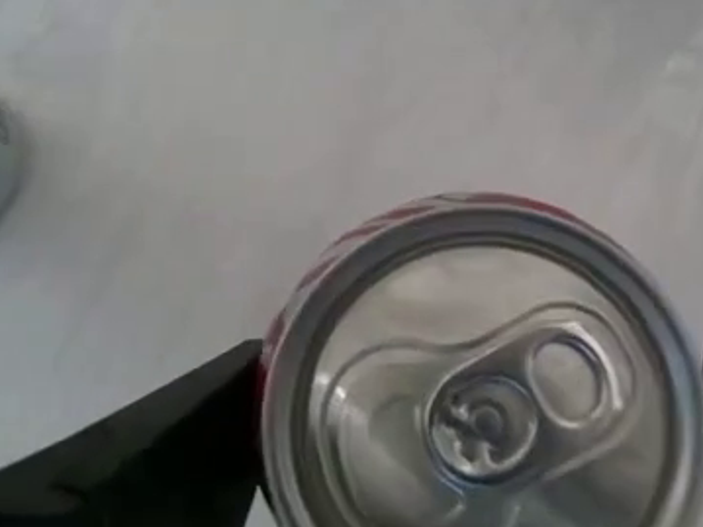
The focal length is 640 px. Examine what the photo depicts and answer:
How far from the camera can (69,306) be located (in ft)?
0.705

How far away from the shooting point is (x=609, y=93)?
0.202m

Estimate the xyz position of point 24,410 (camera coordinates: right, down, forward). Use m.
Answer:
(-0.102, 0.046, 0.211)

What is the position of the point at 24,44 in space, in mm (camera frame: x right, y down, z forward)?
(-112, -76, 233)

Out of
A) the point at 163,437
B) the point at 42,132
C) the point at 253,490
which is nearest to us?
the point at 163,437

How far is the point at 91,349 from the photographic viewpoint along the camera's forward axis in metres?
0.212

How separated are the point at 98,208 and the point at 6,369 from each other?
0.191 ft

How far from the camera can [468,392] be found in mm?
86

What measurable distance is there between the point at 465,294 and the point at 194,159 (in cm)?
15.0

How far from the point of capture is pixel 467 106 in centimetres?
20.8

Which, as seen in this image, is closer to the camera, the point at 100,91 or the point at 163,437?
the point at 163,437

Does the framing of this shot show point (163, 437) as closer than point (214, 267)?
Yes

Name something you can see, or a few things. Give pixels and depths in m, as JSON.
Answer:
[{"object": "red can", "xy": [474, 408], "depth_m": 0.086}]

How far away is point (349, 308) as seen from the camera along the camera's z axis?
0.091 meters

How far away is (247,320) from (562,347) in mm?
135

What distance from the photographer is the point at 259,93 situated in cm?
21.9

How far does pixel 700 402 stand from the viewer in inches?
3.36

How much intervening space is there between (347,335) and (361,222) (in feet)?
0.387
